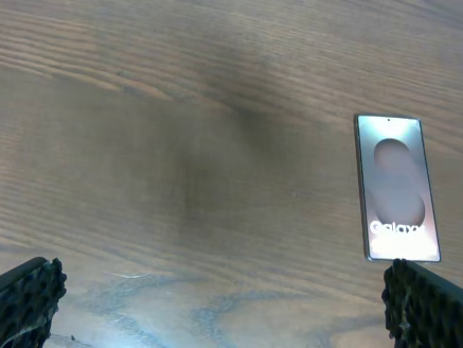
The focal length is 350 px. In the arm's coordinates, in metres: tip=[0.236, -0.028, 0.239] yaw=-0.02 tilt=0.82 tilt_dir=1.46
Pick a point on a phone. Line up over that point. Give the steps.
Phone: at (396, 201)
Where the gripper would land: (194, 285)
Gap right in the image ≈ 0.215 m
Gap up in the image ≈ 0.089 m
Image right, in the arm's axes = (cos(yaw), sin(yaw)) = (cos(-0.02), sin(-0.02)) = (1.000, -0.020)
Image up, in the arm's axes = (-sin(yaw), cos(yaw)) = (0.020, 1.000)
Move = gap right × image right + gap up × image up = 0.215 × (1.000, -0.020) + 0.089 × (0.020, 1.000) = (0.217, 0.085) m
Target = tip + move = (0.236, -0.028) + (0.217, 0.085) = (0.453, 0.057) m
Length of the move = √(0.217² + 0.085²) = 0.233 m
Lined up before moving (within 0.02 m)? 0.233 ≥ 0.02, so no
